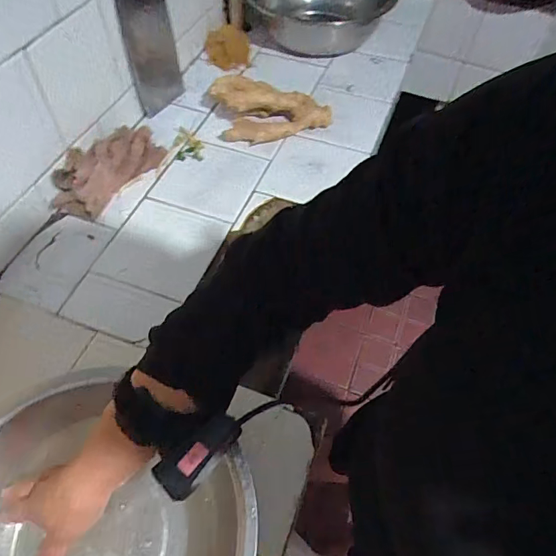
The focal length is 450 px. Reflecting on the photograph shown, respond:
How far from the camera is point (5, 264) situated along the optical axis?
2.028 ft

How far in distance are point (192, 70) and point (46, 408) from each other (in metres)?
0.650

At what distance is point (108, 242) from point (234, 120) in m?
0.300

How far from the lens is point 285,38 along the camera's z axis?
89.1 cm

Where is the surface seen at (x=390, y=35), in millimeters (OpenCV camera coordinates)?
(219, -474, 887)

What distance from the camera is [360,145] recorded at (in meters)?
0.767

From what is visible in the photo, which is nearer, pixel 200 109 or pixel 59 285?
pixel 59 285

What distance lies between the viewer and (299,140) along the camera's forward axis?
76.2cm

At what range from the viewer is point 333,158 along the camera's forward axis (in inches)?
29.38

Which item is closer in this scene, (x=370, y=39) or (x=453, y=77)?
(x=370, y=39)

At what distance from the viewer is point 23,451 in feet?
1.564

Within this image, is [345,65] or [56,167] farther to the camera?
[345,65]

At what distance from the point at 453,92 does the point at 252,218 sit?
2.437 feet

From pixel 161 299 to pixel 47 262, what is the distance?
0.565ft

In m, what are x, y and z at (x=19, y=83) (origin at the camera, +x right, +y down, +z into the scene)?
(-0.328, -0.247, 0.577)

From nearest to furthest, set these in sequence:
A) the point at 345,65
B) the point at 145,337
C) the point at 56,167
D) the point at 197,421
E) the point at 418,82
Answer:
the point at 197,421 < the point at 145,337 < the point at 56,167 < the point at 345,65 < the point at 418,82

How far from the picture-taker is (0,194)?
2.207ft

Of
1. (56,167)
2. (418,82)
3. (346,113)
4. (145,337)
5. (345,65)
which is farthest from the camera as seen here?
(418,82)

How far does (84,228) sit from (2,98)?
190 mm

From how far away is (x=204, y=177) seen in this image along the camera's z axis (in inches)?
28.76

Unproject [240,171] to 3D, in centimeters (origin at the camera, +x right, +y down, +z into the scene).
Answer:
(-6.1, -17.3, 73.5)

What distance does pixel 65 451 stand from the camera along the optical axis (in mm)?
483

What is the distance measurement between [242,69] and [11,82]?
0.421 meters
